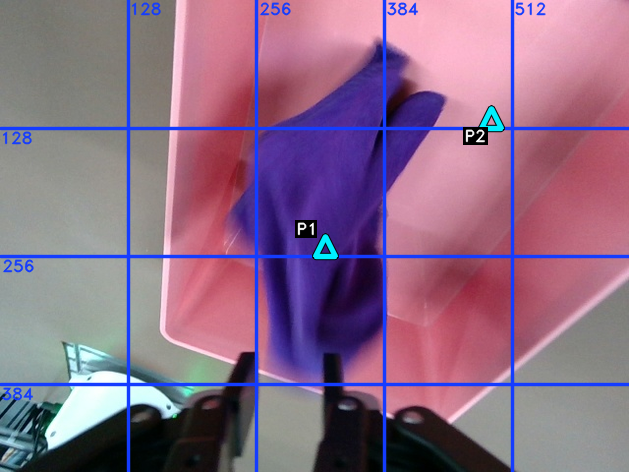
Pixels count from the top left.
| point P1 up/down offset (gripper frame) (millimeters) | up: 50 |
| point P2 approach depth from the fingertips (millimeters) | 102 |
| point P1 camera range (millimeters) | 203 |
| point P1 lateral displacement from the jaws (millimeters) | right: 15 |
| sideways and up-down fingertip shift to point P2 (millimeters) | right: 128; up: 128 |
